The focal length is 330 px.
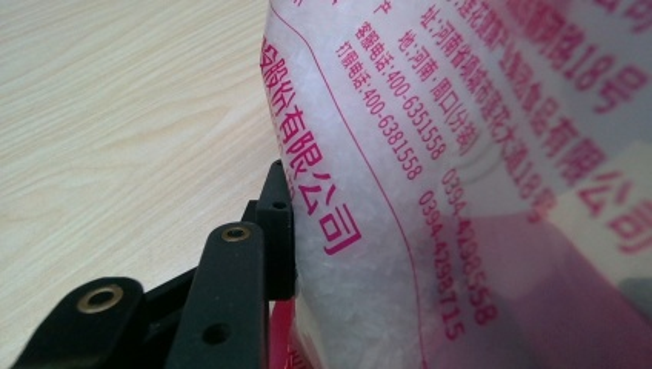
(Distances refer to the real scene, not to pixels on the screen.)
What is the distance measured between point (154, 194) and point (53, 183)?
0.178ft

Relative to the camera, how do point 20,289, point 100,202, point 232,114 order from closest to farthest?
1. point 20,289
2. point 100,202
3. point 232,114

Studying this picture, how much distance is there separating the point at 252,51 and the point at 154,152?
94mm

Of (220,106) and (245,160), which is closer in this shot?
(245,160)

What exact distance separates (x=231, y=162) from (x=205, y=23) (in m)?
0.131

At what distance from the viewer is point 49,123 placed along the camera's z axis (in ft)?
0.618

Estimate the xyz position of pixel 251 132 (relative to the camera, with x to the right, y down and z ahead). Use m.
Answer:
(-0.040, -0.028, 0.180)

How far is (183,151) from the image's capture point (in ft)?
0.573

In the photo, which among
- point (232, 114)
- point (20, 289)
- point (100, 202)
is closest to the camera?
point (20, 289)

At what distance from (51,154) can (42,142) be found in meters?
0.012

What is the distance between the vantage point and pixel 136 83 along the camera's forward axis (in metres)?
0.205

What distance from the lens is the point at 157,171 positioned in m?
0.168

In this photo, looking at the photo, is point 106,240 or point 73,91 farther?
point 73,91

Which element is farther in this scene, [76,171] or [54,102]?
[54,102]

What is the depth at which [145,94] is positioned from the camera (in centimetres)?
19.9

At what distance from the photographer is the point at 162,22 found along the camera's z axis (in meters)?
0.241

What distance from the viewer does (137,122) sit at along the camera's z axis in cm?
18.7

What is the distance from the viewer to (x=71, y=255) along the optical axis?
0.474 feet

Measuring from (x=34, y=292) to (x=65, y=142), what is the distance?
84 mm

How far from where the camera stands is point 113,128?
185 mm

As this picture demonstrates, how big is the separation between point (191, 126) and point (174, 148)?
0.016 metres

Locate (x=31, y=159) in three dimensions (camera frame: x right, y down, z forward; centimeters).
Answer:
(-15.5, -1.4, 17.5)

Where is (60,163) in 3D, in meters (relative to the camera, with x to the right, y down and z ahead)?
(-0.138, -0.011, 0.173)
